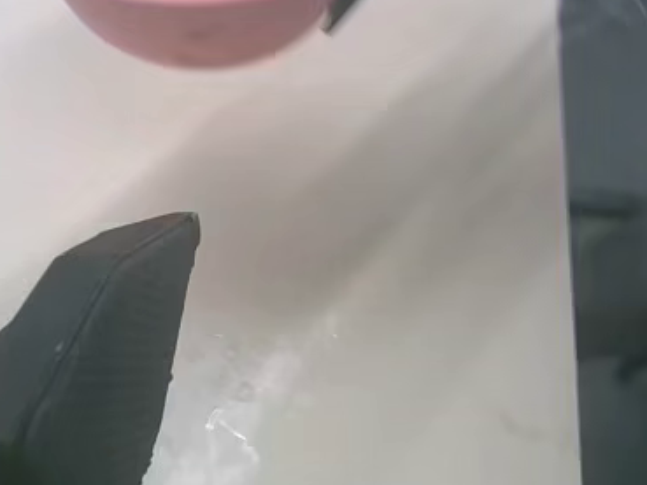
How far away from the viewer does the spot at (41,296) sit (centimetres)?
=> roughly 7.3 cm
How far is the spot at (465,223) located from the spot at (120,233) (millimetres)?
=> roughly 317 mm
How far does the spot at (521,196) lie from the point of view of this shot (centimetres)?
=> roughly 39.6 cm
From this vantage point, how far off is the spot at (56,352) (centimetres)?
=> roughly 6.5 cm
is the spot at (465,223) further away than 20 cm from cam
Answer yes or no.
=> yes
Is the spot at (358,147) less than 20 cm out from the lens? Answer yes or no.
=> no
